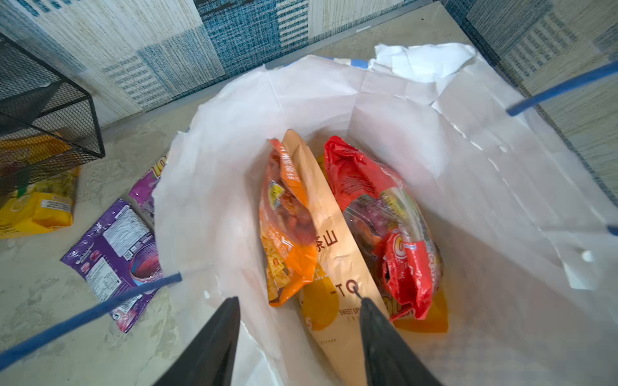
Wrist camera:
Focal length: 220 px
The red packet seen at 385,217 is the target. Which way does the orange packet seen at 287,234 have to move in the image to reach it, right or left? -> right
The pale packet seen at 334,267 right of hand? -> Yep
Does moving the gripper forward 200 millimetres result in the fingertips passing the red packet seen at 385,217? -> Yep
